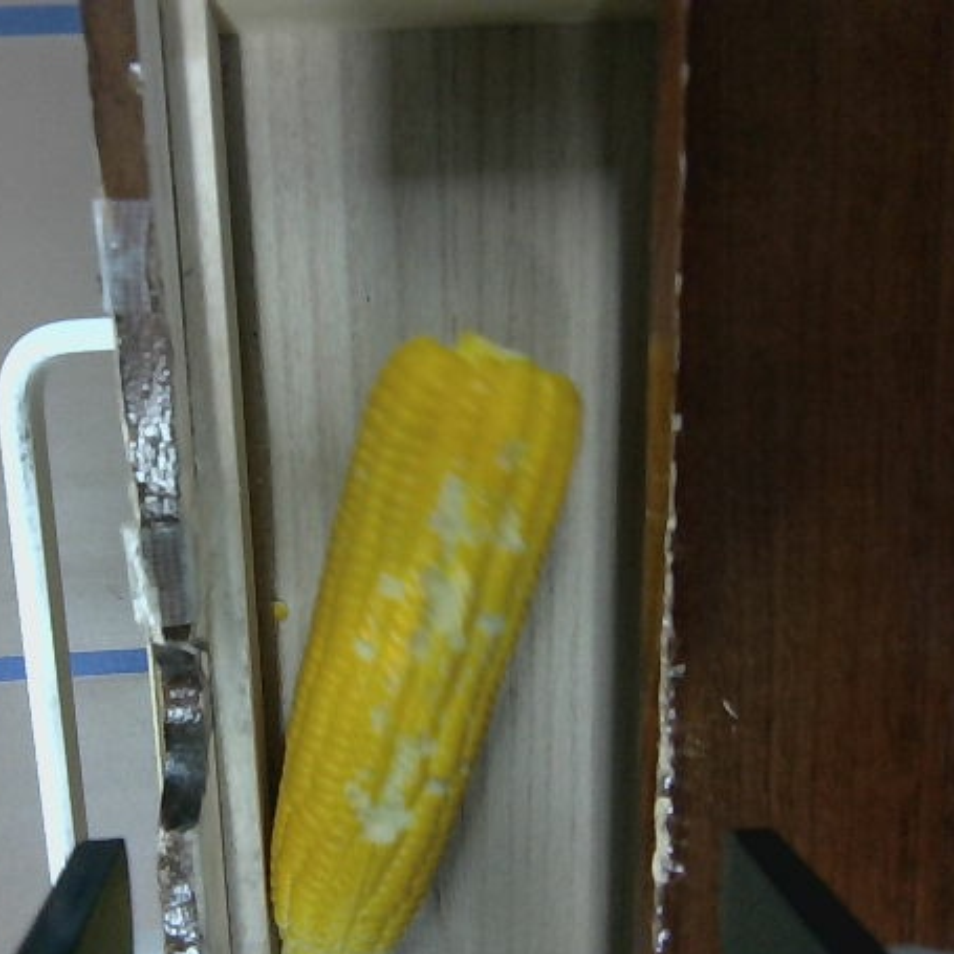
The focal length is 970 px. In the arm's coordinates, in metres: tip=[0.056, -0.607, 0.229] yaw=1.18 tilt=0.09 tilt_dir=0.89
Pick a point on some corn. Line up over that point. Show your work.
Corn: at (466, 449)
Spot straight below the gripper: (378, 726)
Offset right in the picture ≈ 0.020 m
Offset up in the picture ≈ 0.062 m
Picture right, in the arm's axes = (cos(yaw), sin(yaw)) = (cos(1.18), sin(1.18)) = (0.381, 0.925)
Picture up, in the arm's axes = (-sin(yaw), cos(yaw)) = (-0.925, 0.381)
Move = offset right × picture right + offset up × picture up = 0.020 × (0.381, 0.925) + 0.062 × (-0.925, 0.381) = (-0.050, 0.042) m
Target = tip + move = (0.056, -0.607) + (-0.050, 0.042) = (0.006, -0.565) m
Distance to move = √((-0.050)² + 0.042²) = 0.065 m
Already lined up (within 0.02 m)? 0.065 ≥ 0.02, so no
